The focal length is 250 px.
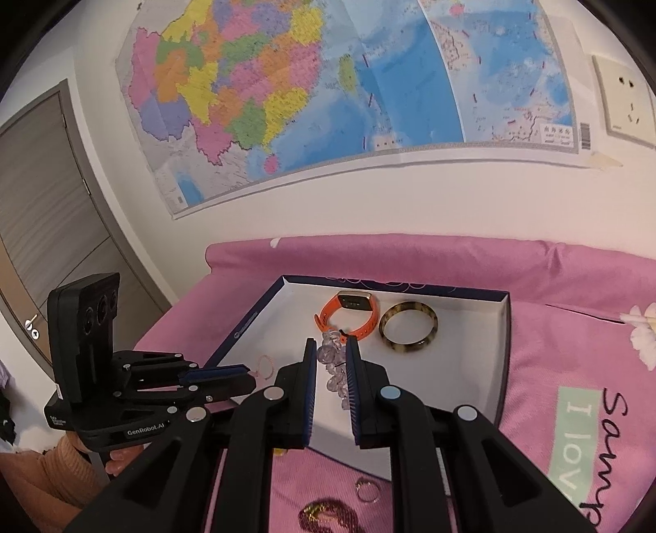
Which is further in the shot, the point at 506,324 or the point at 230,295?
the point at 230,295

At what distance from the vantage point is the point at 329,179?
32.6 cm

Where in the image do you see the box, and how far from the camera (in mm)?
[431,390], 190 mm

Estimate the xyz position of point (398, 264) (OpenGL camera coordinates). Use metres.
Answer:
(0.092, 0.026, -0.325)

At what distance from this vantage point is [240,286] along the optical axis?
464mm

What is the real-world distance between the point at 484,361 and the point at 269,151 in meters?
0.386

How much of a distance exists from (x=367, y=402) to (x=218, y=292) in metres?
0.469

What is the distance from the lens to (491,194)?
22.5cm

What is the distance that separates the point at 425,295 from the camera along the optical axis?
0.831 feet

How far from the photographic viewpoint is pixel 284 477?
0.168 meters

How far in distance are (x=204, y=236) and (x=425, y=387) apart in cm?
64.1

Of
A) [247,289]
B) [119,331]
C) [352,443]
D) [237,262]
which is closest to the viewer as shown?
[352,443]

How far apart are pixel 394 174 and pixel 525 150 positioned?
0.161 m

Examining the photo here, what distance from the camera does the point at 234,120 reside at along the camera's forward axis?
322 millimetres

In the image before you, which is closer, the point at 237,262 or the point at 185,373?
the point at 185,373

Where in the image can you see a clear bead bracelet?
(334, 369)

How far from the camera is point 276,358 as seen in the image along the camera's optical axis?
28.1 cm

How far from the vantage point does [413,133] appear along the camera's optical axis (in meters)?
0.229

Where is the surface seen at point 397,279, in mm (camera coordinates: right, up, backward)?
(94, 6, -336)
